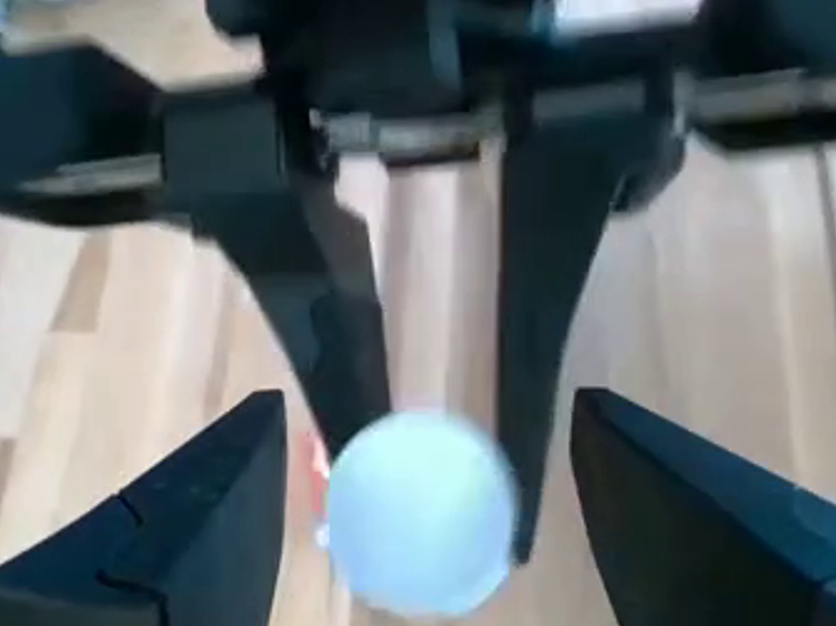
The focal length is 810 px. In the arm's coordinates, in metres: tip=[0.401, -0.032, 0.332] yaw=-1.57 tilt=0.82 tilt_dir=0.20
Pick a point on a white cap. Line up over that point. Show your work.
White cap: pixel (425, 480)
Going straight down, the gripper lands at: (447, 423)
Gap right in the image ≈ -0.003 m
Gap up in the image ≈ -0.007 m
Image right, in the arm's axes = (cos(yaw), sin(yaw)) = (cos(-1.57), sin(-1.57)) = (0.001, -1.000)
Image up, in the arm's axes = (-sin(yaw), cos(yaw)) = (1.000, 0.001)
Move = gap right × image right + gap up × image up = -0.003 × (0.001, -1.000) + (-0.007) × (1.000, 0.001) = (-0.007, 0.003) m
New position = tip + move = (0.401, -0.032) + (-0.007, 0.003) = (0.394, -0.029) m
Length of the move = √((-0.007)² + 0.003²) = 0.008 m
Lined up before the move (within 0.02 m)? 0.008 < 0.02, so yes
